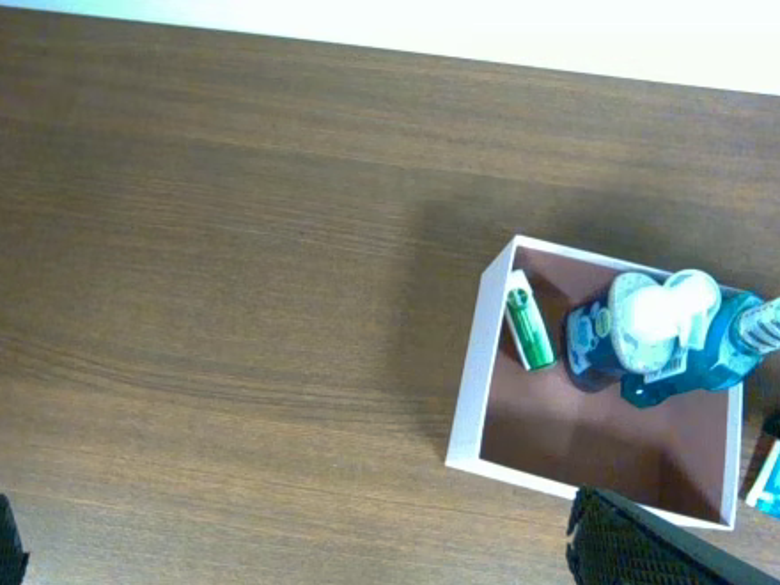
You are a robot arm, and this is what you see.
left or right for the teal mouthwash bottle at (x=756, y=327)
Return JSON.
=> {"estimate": "right"}
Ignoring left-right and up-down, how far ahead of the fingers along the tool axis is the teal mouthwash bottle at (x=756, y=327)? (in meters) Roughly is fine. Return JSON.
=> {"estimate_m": 0.27}
